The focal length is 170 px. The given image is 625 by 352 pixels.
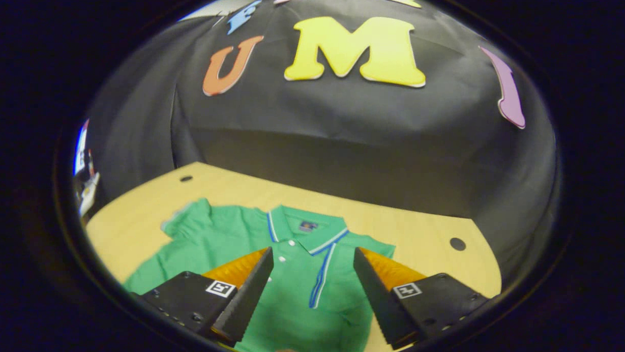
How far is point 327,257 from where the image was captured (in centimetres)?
24.6

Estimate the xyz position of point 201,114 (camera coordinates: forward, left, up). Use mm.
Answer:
(495, 448, 284)

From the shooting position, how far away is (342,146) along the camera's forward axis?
37.0 centimetres

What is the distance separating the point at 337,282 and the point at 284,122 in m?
0.408

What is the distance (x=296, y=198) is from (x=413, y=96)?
0.416 metres

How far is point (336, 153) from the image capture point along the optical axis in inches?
15.15

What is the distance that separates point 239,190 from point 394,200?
445mm

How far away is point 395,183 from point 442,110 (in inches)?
9.32

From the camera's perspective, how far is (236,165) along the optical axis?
535 millimetres

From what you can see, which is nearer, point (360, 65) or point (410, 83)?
point (410, 83)

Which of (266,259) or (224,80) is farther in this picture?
(224,80)

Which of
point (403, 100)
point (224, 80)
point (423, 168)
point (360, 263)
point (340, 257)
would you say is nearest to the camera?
point (360, 263)

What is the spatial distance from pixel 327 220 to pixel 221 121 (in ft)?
1.606

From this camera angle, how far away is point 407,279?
0.072 m

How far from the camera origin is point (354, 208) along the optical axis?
0.413 m

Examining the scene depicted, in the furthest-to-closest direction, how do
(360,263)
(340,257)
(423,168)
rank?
(423,168), (340,257), (360,263)

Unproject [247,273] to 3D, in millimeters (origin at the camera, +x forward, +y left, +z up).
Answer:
(90, 47, -79)

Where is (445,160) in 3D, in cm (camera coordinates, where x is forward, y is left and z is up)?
(28.3, -30.7, 4.5)

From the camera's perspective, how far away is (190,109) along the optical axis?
508 millimetres

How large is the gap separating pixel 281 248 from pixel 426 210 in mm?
400

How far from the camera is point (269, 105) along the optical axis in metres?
0.394

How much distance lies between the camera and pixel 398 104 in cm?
28.2

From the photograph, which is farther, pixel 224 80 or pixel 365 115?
pixel 224 80
